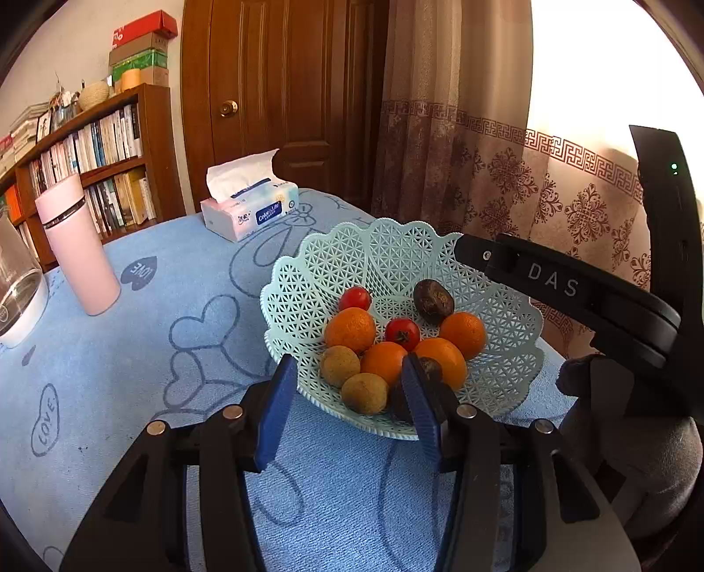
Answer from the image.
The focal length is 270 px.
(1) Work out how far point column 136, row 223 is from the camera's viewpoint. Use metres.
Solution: 0.793
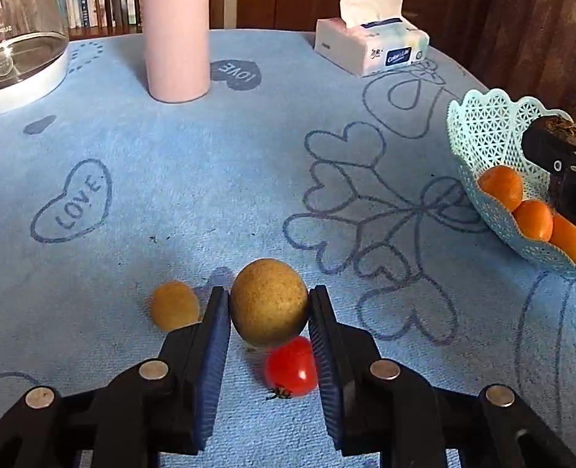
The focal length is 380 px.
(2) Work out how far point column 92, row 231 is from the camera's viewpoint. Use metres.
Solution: 0.227
